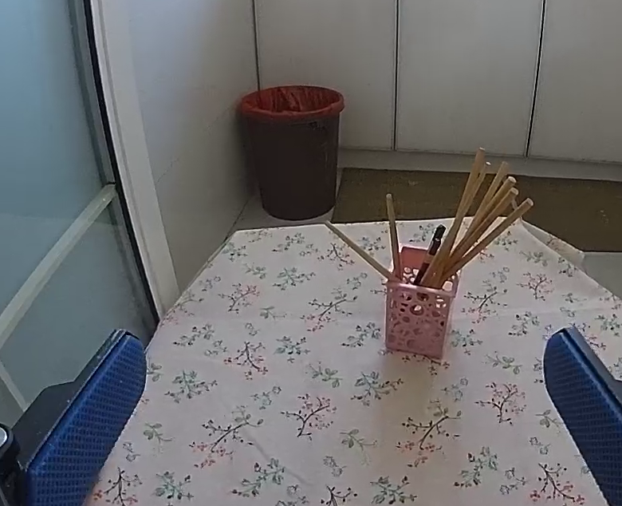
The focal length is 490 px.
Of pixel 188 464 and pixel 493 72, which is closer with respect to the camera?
pixel 188 464

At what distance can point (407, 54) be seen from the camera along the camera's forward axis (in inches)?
49.02

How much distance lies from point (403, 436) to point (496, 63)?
3.636 ft

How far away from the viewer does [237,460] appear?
44.4 cm

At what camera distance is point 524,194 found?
134.1 cm

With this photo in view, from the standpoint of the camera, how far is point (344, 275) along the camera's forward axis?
67.5 centimetres

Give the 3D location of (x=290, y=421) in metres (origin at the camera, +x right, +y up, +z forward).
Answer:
(-0.022, -0.172, 0.481)

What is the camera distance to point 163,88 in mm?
823

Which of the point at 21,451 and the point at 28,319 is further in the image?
the point at 28,319

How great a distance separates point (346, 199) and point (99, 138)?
3.065 feet

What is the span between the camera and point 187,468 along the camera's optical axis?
43.6cm

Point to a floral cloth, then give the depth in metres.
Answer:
(316, 484), 0.420 metres

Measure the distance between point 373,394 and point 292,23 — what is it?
108.4cm

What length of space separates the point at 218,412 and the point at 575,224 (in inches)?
43.14

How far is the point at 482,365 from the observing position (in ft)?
1.715

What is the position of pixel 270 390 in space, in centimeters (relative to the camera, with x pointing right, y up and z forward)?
(-4.4, -14.9, 51.7)

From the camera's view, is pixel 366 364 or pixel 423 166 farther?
pixel 423 166

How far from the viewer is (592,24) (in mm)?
1080

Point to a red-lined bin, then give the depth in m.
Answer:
[293, 149], 1.166 m

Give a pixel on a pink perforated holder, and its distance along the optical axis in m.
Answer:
[419,318], 0.518 m
